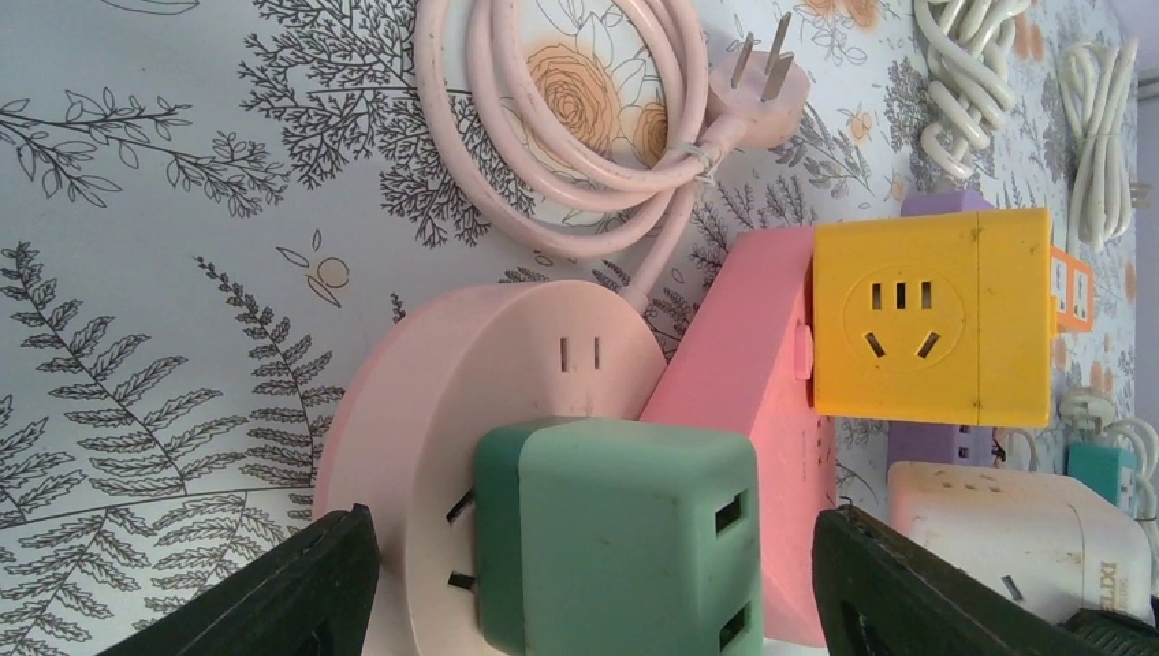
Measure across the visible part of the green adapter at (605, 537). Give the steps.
Real span ≈ 4.8 cm
Edge pixels: (477, 537), (757, 537)
Span in pixels = 757 - 477 = 280 px
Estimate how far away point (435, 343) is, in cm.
11.1
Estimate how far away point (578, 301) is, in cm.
13.6
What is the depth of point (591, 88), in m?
0.19
